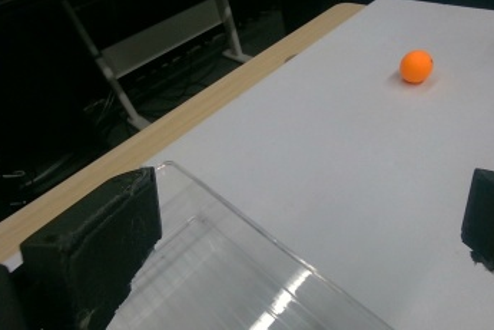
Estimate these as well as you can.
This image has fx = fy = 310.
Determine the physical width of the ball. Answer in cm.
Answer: approx. 4.0 centimeters
